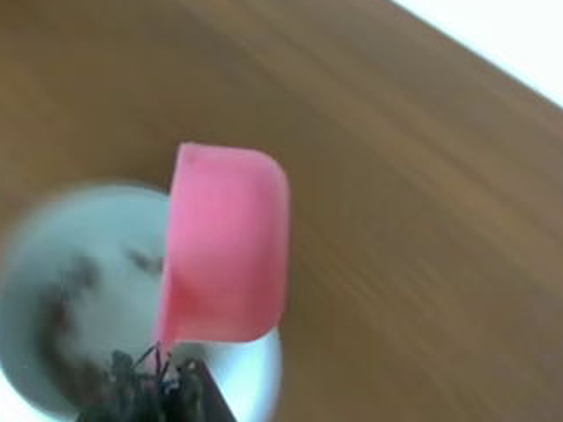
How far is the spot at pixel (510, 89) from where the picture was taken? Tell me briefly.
The spot at pixel (510, 89) is at a depth of 0.493 metres.
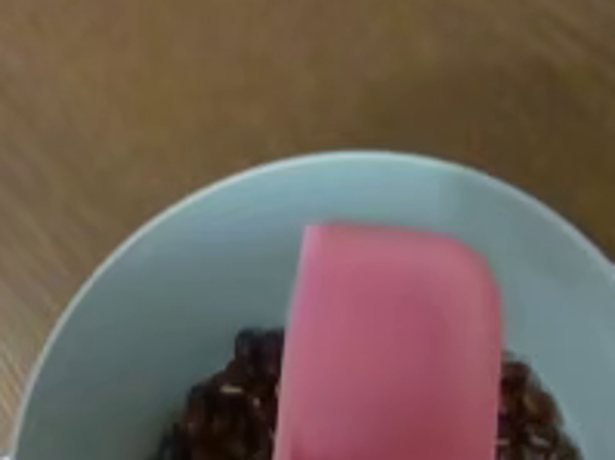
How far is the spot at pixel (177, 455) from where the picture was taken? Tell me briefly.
The spot at pixel (177, 455) is at a depth of 0.213 metres.
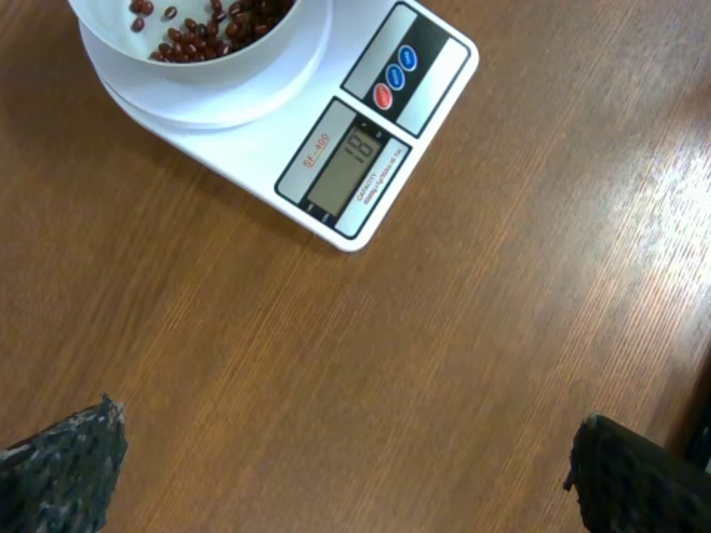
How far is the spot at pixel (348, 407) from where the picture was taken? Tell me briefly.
The spot at pixel (348, 407) is at a depth of 0.283 metres.
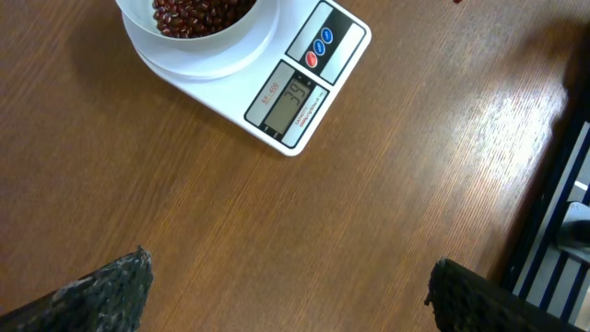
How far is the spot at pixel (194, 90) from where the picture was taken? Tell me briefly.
The spot at pixel (194, 90) is at a depth of 0.274 metres.
